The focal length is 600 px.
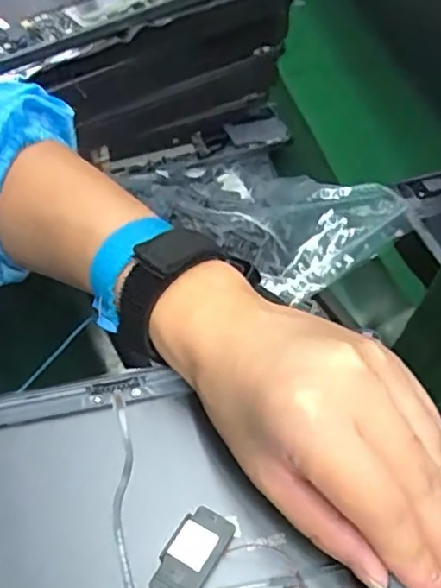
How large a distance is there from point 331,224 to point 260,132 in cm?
14.0

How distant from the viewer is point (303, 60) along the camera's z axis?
693 mm

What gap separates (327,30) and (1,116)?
52.5 cm

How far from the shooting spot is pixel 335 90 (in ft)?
2.256

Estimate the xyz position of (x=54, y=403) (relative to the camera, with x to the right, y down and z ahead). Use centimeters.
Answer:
(-7.8, 5.1, 26.9)

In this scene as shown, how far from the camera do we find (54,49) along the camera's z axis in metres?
0.398

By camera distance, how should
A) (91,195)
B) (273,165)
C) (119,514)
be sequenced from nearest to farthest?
(119,514), (91,195), (273,165)

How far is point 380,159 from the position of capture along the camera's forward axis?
654 millimetres

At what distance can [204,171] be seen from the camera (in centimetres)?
52.3

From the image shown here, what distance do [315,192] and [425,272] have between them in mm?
109

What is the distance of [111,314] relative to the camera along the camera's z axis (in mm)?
290

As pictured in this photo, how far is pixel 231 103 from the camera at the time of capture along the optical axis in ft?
1.713

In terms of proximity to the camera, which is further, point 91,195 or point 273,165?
point 273,165

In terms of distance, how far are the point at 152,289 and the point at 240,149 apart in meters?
0.305

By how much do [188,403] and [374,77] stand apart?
543mm

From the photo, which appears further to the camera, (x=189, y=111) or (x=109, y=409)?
(x=189, y=111)

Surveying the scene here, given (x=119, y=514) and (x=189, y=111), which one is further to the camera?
(x=189, y=111)

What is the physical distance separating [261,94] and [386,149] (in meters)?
0.180

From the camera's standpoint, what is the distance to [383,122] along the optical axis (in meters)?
0.666

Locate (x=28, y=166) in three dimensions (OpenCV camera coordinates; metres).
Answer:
(-0.101, -0.065, 0.316)

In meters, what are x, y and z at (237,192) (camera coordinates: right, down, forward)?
(0.012, -0.081, 0.516)

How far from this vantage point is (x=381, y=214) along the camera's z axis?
47.1 centimetres

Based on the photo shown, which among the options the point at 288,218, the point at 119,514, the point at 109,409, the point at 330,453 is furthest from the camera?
the point at 288,218
